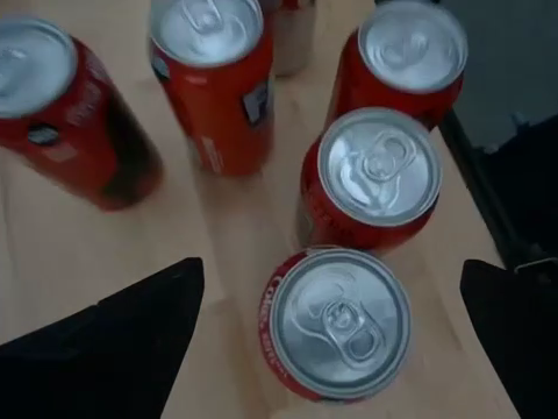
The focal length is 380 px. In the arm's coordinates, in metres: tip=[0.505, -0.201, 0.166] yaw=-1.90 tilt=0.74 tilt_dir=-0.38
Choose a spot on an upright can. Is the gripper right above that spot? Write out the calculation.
Upright can: at (337, 322)
Spot straight below the gripper: (325, 300)
Offset right in the image: about 0.004 m
Offset up in the image: about -0.008 m
Image right, in the arm's axes = (cos(yaw), sin(yaw)) = (cos(-1.90), sin(-1.90)) = (-0.323, -0.946)
Image up, in the arm's axes = (-sin(yaw), cos(yaw)) = (0.946, -0.323)
Move = offset right * image right + offset up * image up = 0.004 * (-0.323, -0.946) + (-0.008) * (0.946, -0.323) = (-0.009, -0.001) m
Target = tip + move = (0.505, -0.201) + (-0.009, -0.001) = (0.496, -0.202) m
Length of the move = sqrt((-0.009)^2 + (-0.001)^2) = 0.009 m
Lined up (within 0.02 m)? 0.009 < 0.02, so yes
